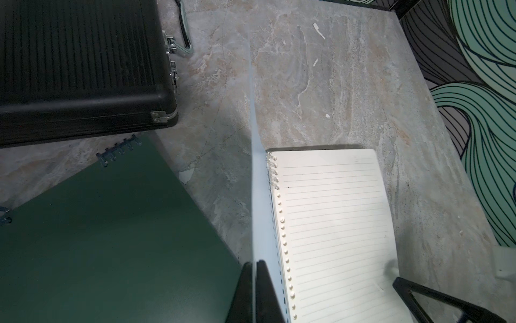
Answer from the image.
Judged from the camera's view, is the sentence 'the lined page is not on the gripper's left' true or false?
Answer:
True.
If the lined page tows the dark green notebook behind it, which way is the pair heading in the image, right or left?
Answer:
Right.
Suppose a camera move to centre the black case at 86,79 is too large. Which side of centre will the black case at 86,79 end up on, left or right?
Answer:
Right.
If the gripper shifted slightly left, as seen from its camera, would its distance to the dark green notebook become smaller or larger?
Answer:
Smaller.
